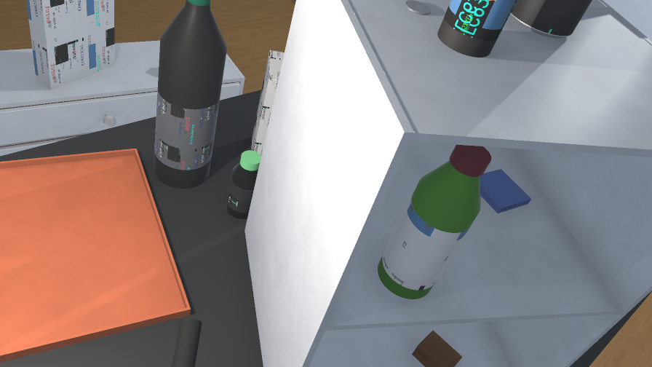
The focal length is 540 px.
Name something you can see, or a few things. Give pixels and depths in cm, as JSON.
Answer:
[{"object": "tile", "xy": [501, 191], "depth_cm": 66.5}, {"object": "coin", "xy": [418, 7], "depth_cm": 47.2}, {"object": "bottle", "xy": [242, 185], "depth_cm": 79.4}]

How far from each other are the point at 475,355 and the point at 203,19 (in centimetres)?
58.1

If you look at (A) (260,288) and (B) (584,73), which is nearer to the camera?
(B) (584,73)

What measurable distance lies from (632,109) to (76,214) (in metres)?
0.690

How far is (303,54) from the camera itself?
1.794ft

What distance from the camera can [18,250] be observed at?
0.703 m

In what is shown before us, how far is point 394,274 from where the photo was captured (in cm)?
50.7

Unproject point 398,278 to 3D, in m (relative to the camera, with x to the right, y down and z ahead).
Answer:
(0.067, 0.088, 0.505)

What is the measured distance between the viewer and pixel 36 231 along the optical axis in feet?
2.395

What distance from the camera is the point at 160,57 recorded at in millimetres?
729

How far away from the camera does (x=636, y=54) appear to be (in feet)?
1.736

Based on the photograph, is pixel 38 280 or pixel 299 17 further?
pixel 38 280

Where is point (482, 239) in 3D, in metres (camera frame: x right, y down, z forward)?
(0.174, 0.062, 0.606)

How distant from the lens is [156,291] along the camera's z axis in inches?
27.90

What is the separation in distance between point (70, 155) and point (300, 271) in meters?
0.488

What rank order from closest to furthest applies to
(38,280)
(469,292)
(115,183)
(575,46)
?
(575,46), (469,292), (38,280), (115,183)

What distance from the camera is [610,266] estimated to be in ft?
1.968

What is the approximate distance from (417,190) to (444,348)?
34.6 centimetres
